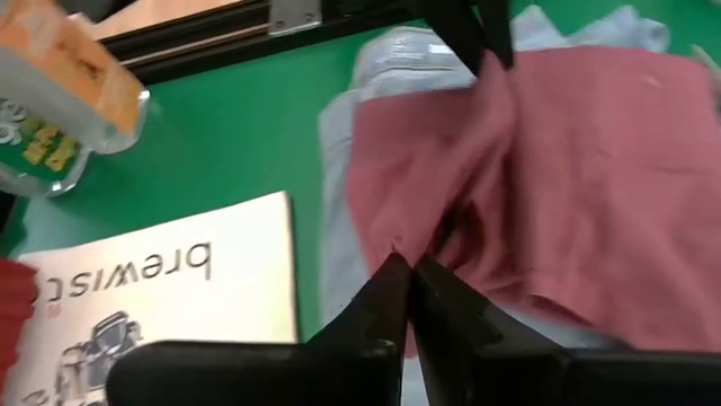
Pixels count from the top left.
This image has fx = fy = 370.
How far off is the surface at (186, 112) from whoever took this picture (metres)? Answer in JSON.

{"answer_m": 0.356}

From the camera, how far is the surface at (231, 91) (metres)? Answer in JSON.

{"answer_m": 0.353}

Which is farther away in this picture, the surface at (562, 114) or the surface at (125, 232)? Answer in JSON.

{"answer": "surface at (125, 232)"}

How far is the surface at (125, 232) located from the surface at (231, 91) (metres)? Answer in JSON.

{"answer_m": 0.160}

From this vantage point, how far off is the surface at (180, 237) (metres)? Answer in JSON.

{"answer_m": 0.291}

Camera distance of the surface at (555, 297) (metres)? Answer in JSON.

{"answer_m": 0.136}

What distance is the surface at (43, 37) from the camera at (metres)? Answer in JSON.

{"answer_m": 0.272}

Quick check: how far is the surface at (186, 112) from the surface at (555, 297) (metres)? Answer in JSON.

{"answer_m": 0.353}

